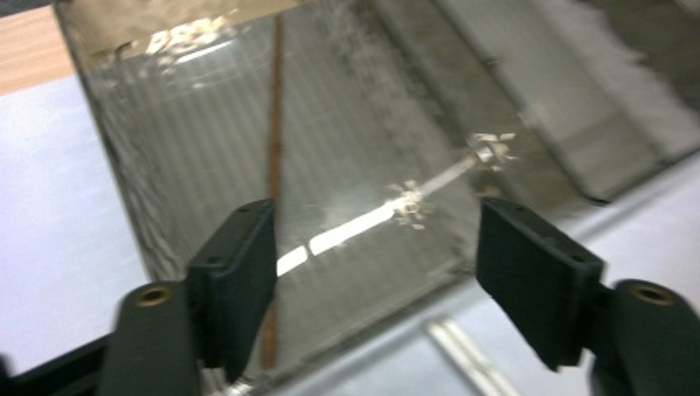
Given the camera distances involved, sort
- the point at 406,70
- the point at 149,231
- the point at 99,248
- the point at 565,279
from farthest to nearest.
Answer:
the point at 406,70 > the point at 99,248 > the point at 149,231 > the point at 565,279

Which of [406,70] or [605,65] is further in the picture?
[605,65]

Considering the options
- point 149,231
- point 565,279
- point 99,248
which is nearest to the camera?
point 565,279

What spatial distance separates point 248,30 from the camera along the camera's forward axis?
276mm

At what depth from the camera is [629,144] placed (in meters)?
0.270

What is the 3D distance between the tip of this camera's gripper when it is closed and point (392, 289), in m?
0.115

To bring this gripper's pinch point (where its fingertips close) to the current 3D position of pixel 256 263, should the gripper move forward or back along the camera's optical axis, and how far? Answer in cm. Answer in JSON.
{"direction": "back", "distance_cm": 3.2}

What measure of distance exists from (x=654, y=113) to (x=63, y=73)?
1.503 ft

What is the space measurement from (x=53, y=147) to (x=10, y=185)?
3.2 cm

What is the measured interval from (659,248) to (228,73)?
1.070 ft

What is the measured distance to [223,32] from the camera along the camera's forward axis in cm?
27.3

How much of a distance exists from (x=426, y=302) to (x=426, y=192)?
72 millimetres

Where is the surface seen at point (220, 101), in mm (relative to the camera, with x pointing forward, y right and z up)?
(251, -91, 68)

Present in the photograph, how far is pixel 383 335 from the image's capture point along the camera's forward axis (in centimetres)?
20.7

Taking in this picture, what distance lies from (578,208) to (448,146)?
9.0cm

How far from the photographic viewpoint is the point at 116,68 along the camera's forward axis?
25.0 centimetres

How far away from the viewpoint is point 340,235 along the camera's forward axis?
0.740ft

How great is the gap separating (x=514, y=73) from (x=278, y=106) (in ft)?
0.615

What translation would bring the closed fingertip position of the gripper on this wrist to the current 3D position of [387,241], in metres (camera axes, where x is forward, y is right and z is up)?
(0.113, 0.014, -0.020)

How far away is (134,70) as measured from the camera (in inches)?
10.01

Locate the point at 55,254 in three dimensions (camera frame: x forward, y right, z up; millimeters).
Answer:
(208, -172, -33)

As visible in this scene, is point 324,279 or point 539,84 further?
point 539,84

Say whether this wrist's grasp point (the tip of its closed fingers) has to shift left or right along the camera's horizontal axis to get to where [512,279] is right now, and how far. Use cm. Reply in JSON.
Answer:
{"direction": "right", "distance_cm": 2.9}

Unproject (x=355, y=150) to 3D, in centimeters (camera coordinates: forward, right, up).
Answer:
(24.7, 0.4, 3.3)

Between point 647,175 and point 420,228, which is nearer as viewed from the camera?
point 420,228

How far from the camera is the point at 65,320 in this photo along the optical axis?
0.196 metres

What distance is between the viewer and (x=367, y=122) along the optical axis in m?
0.256
